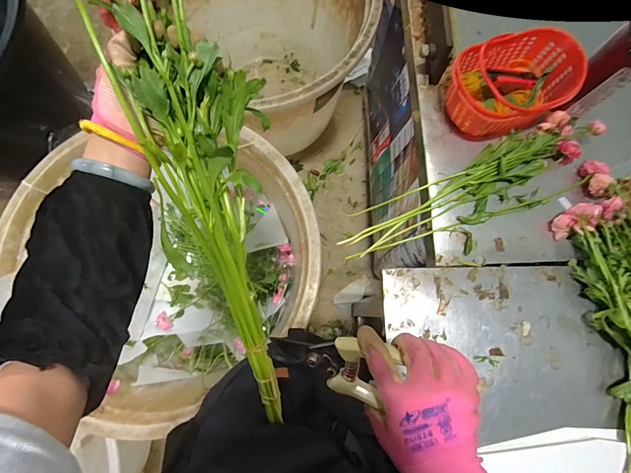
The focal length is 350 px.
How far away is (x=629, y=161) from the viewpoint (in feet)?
2.141

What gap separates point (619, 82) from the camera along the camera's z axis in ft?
1.746

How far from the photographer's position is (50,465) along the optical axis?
0.658ft

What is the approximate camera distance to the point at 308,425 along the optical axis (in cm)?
37.7

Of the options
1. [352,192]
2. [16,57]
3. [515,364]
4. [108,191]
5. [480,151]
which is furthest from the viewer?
[352,192]

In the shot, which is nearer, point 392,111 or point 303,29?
point 392,111

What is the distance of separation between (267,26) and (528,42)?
1158mm

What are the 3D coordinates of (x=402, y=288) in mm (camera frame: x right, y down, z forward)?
(141, 85, 575)

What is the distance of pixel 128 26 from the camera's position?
0.896 ft

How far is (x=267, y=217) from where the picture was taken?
1059 millimetres

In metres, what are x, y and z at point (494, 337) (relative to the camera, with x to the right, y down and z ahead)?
(0.285, 0.161, 0.563)

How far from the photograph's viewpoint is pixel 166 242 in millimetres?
324

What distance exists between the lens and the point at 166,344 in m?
1.045

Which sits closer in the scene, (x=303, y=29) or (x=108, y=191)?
(x=108, y=191)

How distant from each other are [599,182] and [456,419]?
20.73 inches

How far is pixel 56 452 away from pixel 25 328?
0.100 meters

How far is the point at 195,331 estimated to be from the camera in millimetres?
1020

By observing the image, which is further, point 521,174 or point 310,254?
point 310,254

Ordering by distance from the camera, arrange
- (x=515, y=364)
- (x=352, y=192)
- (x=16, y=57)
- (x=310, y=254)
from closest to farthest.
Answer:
(x=515, y=364) → (x=310, y=254) → (x=16, y=57) → (x=352, y=192)

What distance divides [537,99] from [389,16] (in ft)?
1.789

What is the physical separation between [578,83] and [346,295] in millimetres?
921

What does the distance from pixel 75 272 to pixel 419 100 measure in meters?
0.607

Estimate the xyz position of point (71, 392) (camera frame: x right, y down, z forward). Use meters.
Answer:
(-0.185, 0.118, 0.268)
